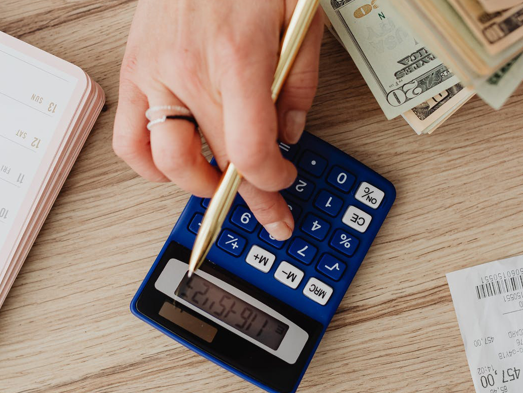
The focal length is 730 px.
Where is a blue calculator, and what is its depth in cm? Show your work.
Position in the image: (270, 274)
Endpoints: (189, 347), (374, 173)
Apparent span = √((374 - 189)² + (347 - 173)²) = 254 px
Real span ≈ 11.9 cm
Depth = focal length · real span / apparent span = 730 · 11.9 / 254 = 34.2 cm
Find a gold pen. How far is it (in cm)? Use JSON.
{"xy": [278, 81], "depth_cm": 30.1}
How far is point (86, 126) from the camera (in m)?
0.354
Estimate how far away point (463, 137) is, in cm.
35.1
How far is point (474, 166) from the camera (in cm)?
35.0
